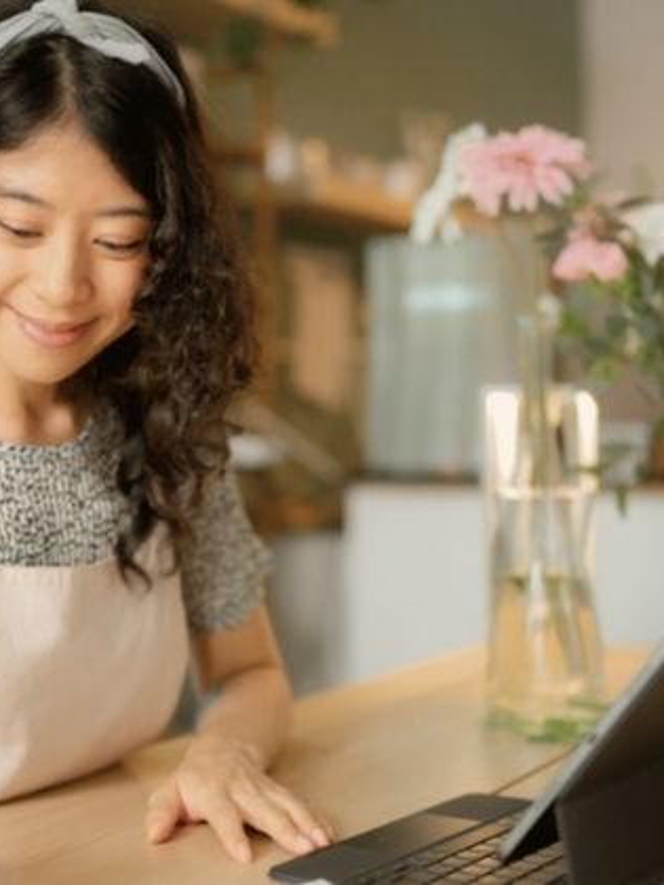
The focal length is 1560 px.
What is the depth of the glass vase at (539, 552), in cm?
138.3
